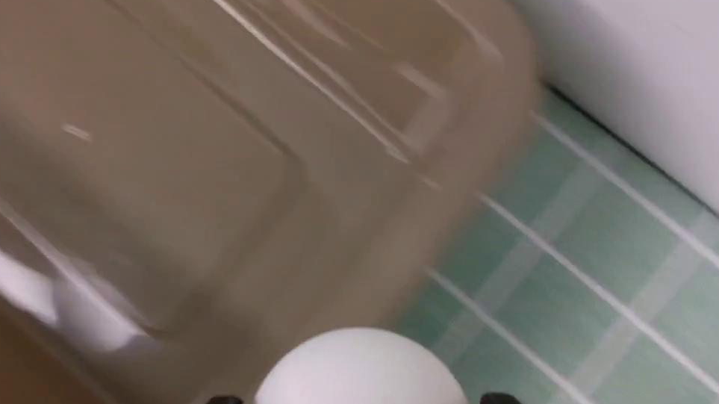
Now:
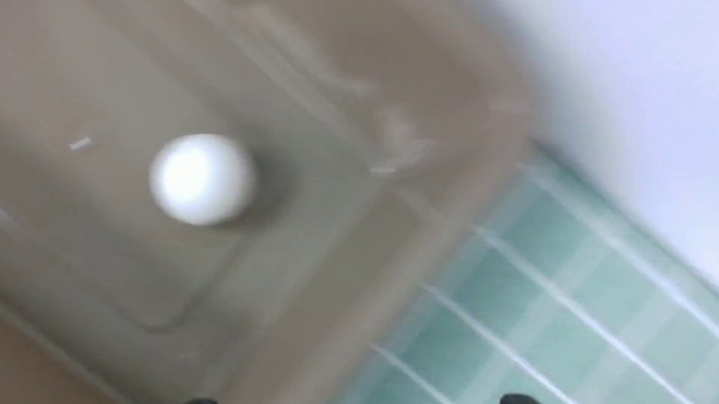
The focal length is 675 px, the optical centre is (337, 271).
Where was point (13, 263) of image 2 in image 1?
[8, 256]
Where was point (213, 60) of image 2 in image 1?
[214, 46]
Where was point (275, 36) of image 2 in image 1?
[281, 16]
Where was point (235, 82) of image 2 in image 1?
[237, 68]
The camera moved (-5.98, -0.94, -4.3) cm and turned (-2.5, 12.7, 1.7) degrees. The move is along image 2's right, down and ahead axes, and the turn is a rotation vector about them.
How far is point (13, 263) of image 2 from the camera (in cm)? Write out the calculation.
In image 1: (8, 256)
Lens distortion: small
Without the rotation = (8, 256) rotated by (2.5, -12.7, -1.7) degrees = (-205, 236)
Disparity in x = -205 - 13 = -218 px
Pixels from centre = -205 - 337 = -542 px
Depth = (focal length * move right - pixels from centre * move ahead) / disparity = (675 * (-5.98) - (-542) * (-4.3)) / (-218) = (-4036.5 - 2330.6) / (-218) = -6367.1 / (-218) = 29.2 cm
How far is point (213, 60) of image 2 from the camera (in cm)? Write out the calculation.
In image 1: (214, 46)
Lens distortion: small
Without the rotation = (214, 46) rotated by (2.5, -12.7, -1.7) degrees = (39, 2)
Disparity in x = 39 - 213 = -174 px
Pixels from centre = 39 - 337 = -298 px
Depth = (focal length * move right - pixels from centre * move ahead) / disparity = (675 * (-5.98) - (-298) * (-4.3)) / (-174) = (-4036.5 - 1281.4) / (-174) = -5317.9 / (-174) = 30.6 cm
